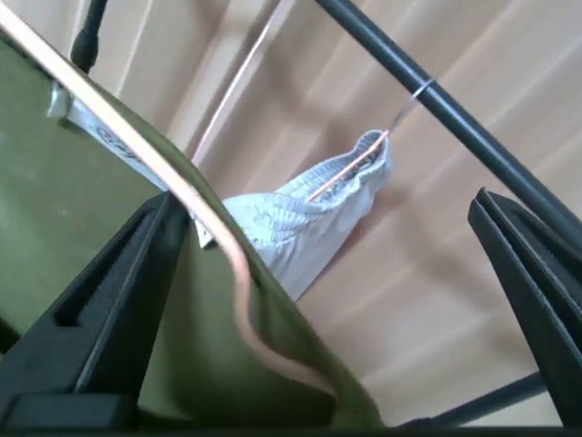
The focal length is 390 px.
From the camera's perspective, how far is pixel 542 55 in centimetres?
47.7

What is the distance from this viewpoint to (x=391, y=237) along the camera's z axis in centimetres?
72.1

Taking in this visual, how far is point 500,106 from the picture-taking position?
0.532 metres

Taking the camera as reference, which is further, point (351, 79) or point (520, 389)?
point (351, 79)

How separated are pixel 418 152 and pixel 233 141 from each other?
13.25 inches

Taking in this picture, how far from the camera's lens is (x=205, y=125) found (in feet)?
2.665

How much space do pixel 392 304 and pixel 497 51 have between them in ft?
1.606

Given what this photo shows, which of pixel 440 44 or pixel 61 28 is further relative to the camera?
pixel 61 28

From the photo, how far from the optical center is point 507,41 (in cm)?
48.8

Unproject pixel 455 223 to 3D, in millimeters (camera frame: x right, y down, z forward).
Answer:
(272, 10, 648)

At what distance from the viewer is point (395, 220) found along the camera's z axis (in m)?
0.699

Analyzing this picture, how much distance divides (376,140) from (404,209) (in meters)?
0.235

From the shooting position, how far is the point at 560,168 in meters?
0.531

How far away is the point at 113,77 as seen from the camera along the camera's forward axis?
2.819 feet

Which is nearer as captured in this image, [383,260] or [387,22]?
[387,22]

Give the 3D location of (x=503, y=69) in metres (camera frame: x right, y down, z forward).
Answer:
(0.277, -0.193, 0.507)

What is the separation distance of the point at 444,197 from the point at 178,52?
508 millimetres

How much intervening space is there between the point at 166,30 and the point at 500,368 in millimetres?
870

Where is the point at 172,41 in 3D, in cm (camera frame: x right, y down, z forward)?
(-20.1, -30.1, 68.4)

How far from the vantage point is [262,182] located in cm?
80.8

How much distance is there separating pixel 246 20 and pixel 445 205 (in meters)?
0.453
